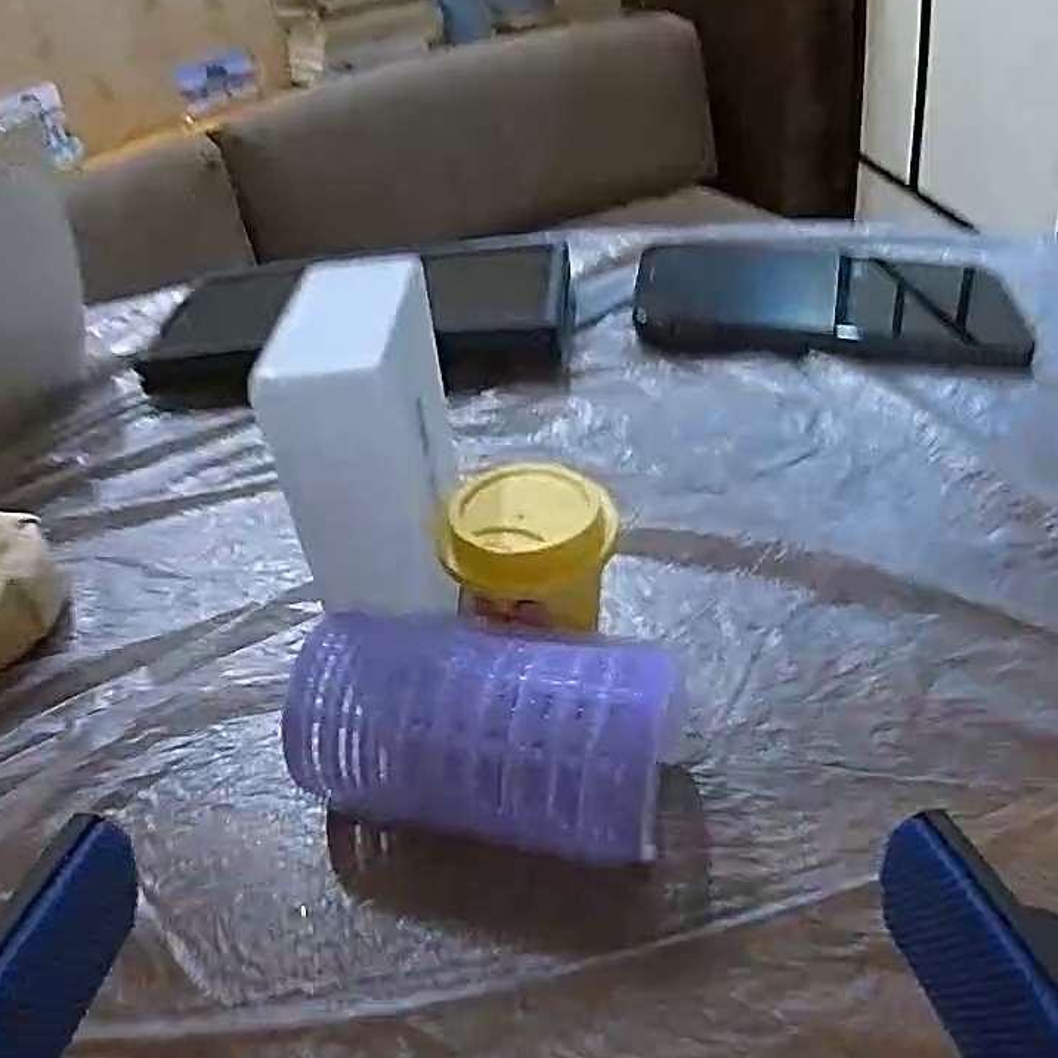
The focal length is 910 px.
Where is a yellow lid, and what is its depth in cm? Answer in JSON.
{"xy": [532, 525], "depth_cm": 17.5}
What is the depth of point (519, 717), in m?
0.153
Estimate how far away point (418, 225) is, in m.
1.392
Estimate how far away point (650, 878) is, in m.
0.161
